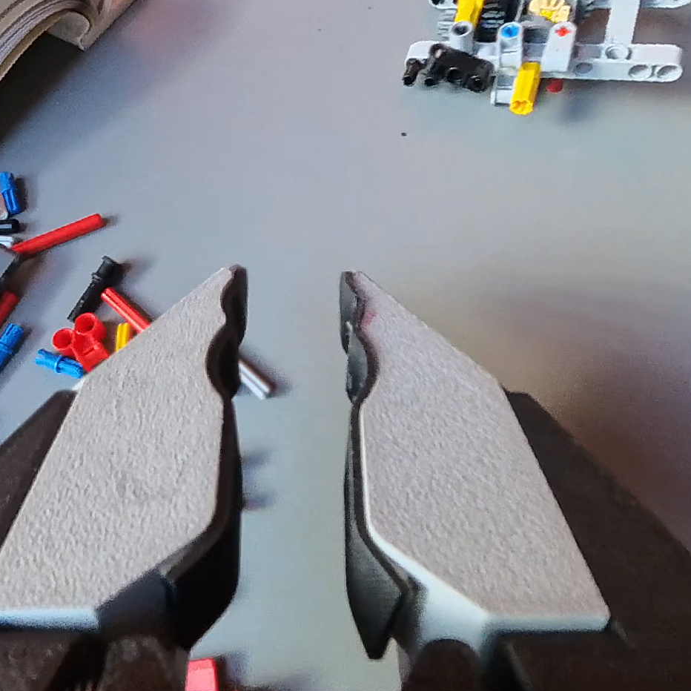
<question>Give the depth of the grey table seen at (355,174) relative to the camera.
(A) 14.0 cm
(B) 30.6 cm
(C) 20.7 cm
(D) 45.3 cm</question>
<answer>C</answer>
<question>Give the depth of the gear seen at (548,20) relative to the camera.
(A) 20.8 cm
(B) 42.1 cm
(C) 85.1 cm</question>
<answer>A</answer>
<question>Give the depth of point (316,303) relative to the camera.
(A) 40.3 cm
(B) 85.4 cm
(C) 181.0 cm
(D) 19.0 cm</question>
<answer>D</answer>
<question>Give the depth of point (288,422) relative to the camera.
(A) 17.7 cm
(B) 9.5 cm
(C) 5.1 cm
(D) 33.2 cm</question>
<answer>A</answer>
